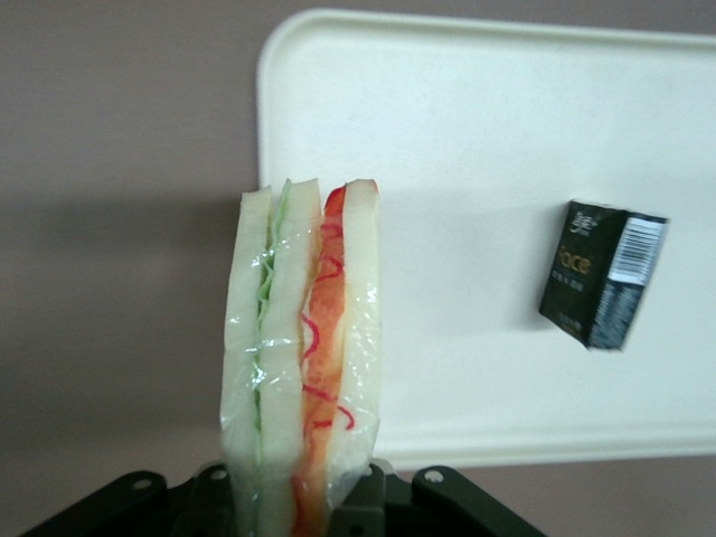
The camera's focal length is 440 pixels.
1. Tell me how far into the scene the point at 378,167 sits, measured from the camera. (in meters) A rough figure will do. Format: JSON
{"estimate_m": 0.25}
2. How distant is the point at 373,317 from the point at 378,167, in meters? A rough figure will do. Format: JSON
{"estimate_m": 0.15}
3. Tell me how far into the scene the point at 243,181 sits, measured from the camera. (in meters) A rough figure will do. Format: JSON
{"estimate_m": 0.25}
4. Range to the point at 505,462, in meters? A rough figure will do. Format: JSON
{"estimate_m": 0.31}
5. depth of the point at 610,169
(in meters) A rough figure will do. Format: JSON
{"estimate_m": 0.27}
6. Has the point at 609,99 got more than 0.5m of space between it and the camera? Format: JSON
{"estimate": false}
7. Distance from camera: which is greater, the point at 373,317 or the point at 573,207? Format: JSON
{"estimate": "point at 573,207"}
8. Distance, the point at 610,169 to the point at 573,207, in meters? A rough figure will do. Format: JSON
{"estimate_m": 0.04}
